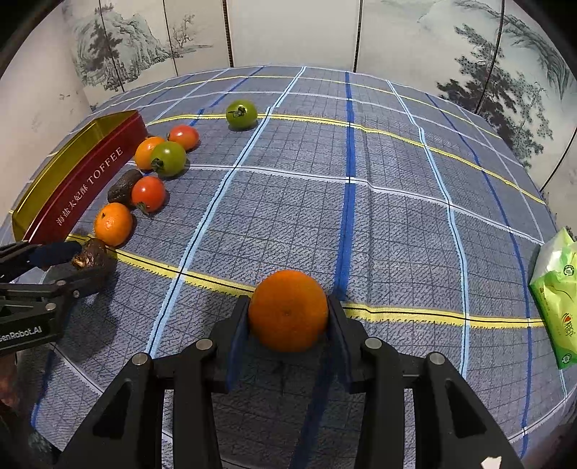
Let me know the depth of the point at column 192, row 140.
Estimated at 20.5cm.
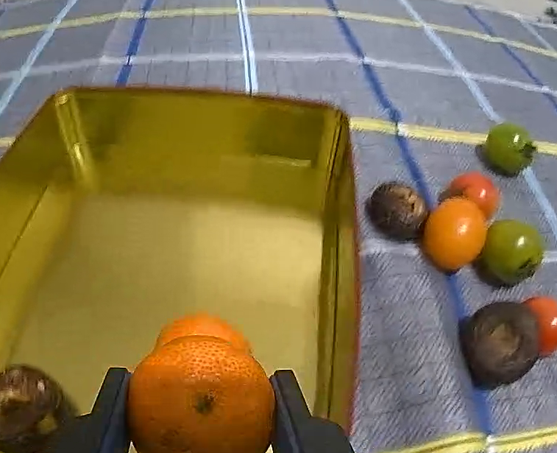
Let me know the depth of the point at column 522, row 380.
Estimated at 20.1cm.
